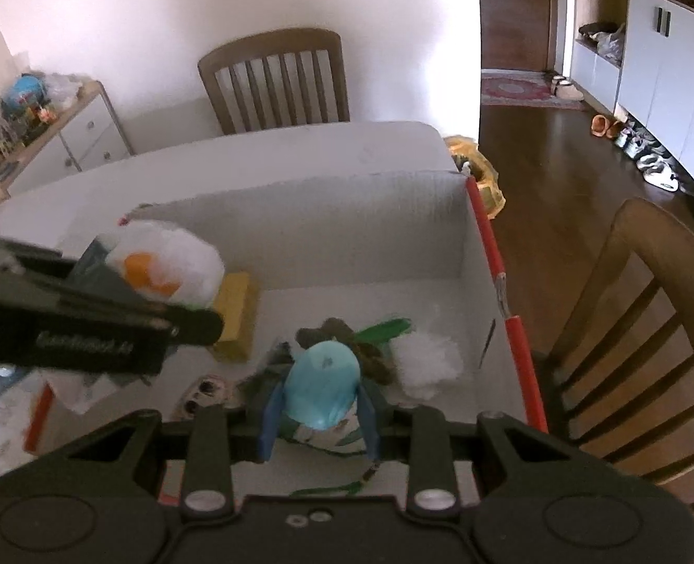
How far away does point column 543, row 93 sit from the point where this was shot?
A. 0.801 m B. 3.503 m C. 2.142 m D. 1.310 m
C
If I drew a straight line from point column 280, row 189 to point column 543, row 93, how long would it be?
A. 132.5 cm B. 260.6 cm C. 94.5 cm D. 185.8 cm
B
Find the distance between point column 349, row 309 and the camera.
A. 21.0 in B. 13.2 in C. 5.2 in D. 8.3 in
B
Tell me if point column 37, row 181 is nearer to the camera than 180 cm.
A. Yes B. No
A
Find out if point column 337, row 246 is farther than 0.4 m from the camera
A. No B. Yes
A
